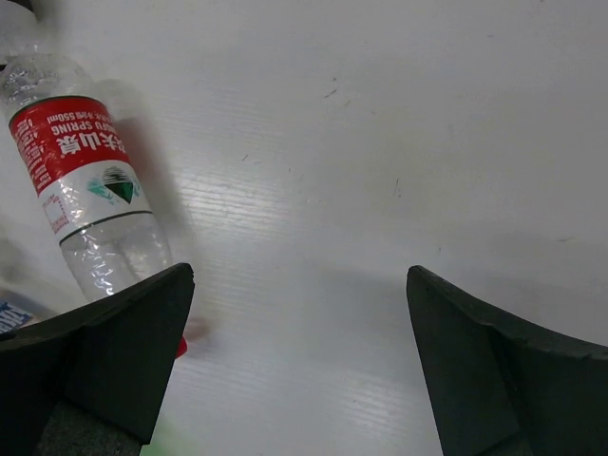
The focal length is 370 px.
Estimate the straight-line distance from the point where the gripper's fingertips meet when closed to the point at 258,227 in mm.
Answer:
140

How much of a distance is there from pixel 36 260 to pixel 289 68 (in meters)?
0.26

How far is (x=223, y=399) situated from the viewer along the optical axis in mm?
285

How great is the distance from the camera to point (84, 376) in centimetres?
8.0

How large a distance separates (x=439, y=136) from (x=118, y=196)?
228 millimetres

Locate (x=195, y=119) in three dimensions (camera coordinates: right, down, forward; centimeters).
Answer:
(-9.2, -8.3, 29.1)

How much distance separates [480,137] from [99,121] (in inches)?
10.66

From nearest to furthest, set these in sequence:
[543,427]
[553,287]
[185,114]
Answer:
[543,427]
[553,287]
[185,114]

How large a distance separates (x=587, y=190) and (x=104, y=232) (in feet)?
1.09

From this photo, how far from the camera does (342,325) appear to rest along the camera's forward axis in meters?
0.28

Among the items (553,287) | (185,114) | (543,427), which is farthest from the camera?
(185,114)

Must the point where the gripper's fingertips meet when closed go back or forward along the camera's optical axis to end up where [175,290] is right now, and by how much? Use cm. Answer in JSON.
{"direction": "back", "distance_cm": 1.8}

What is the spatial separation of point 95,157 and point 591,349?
0.27m

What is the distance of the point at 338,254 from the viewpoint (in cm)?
27.8

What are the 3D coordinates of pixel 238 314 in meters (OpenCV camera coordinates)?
(-0.056, 0.069, 0.285)

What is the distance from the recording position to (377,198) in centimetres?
27.6

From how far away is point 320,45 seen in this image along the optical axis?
28.2 centimetres

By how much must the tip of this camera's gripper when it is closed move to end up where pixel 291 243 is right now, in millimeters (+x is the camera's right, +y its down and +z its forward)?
(-10, -5, 132)

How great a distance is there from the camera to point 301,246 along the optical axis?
281 mm

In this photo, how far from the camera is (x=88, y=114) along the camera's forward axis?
25.2 centimetres

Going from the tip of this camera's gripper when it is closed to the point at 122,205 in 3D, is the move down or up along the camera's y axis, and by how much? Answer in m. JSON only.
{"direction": "up", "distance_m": 0.032}

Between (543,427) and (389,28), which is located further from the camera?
(389,28)

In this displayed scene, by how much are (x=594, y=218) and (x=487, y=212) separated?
0.07 metres

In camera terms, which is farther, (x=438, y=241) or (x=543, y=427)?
(x=438, y=241)

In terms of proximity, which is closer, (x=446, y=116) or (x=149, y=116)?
(x=446, y=116)

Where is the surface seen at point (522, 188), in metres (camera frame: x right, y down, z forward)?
(0.151, -0.026, 0.266)

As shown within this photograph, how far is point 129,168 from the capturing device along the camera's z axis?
0.27 m
